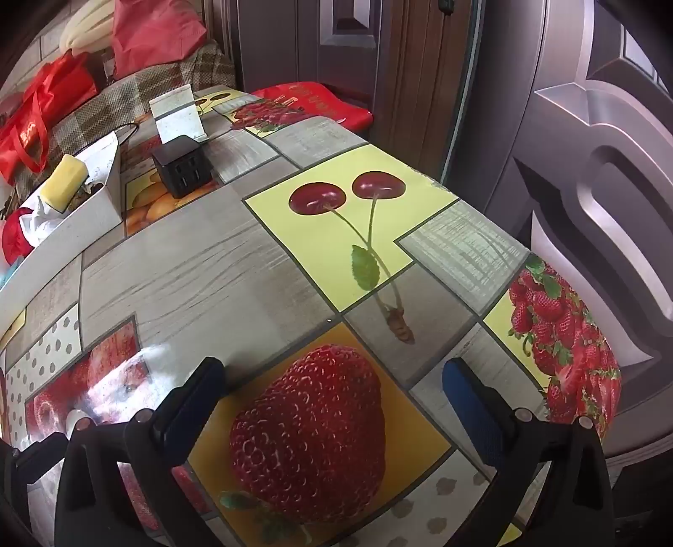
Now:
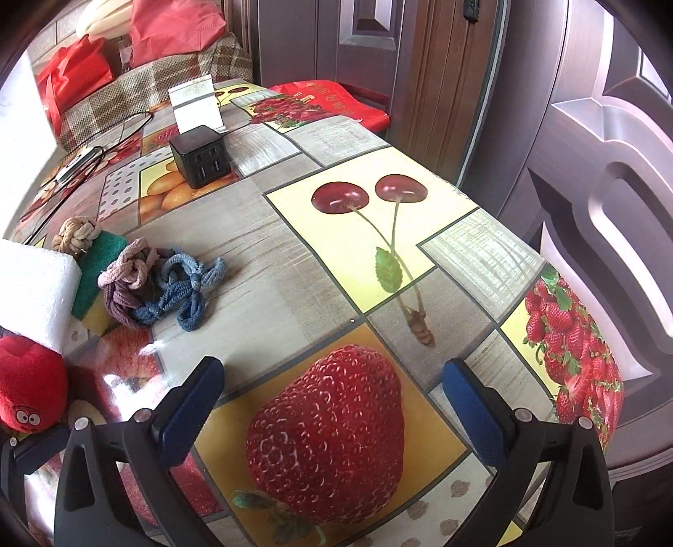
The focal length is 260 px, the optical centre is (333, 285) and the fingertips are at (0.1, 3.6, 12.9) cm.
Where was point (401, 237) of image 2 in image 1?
[378, 234]
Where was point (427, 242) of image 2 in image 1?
[405, 238]
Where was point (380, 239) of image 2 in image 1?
[357, 237]
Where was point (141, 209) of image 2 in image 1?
[126, 221]
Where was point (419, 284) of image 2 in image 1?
[396, 280]
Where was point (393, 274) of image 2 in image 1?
[369, 271]
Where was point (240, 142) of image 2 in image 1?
[221, 149]
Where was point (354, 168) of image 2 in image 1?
[331, 168]
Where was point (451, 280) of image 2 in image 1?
[429, 274]
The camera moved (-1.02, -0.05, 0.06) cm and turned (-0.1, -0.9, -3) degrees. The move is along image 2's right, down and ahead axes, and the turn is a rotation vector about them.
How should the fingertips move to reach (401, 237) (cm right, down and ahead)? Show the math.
In image 1: (378, 234)
Lens distortion: too large to triangulate
Depth by eye ≈ 15.2 cm
Right of the camera ≈ 4.1 cm
Down from the camera ≈ -2.9 cm
Offset = (right, down, depth) - fingertips = (4.1, -2.9, 15.2) - (0.1, 3.6, 12.9) = (4.0, -6.5, 2.3) cm
Between the fingers? no
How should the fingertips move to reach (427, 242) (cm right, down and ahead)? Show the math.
In image 1: (405, 238)
Lens distortion: too large to triangulate
Depth by eye ≈ 14.9 cm
Right of the camera ≈ 5.7 cm
Down from the camera ≈ -2.6 cm
Offset = (right, down, depth) - fingertips = (5.7, -2.6, 14.9) - (0.1, 3.6, 12.9) = (5.6, -6.2, 2.0) cm
Between the fingers? no
